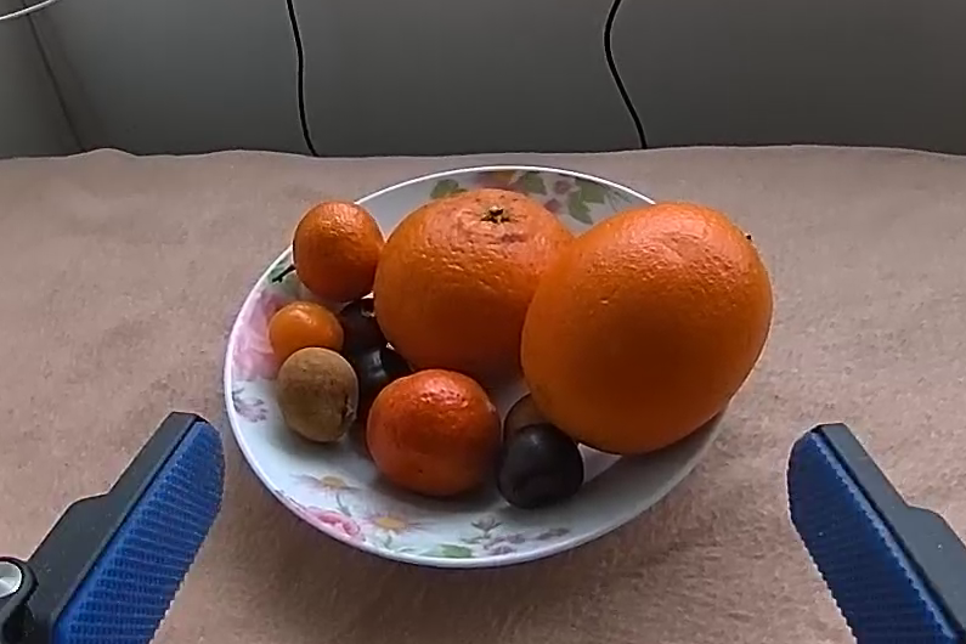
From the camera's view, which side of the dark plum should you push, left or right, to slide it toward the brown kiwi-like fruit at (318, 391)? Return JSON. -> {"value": "right"}
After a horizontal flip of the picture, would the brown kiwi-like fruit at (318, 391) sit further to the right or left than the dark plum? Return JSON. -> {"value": "right"}
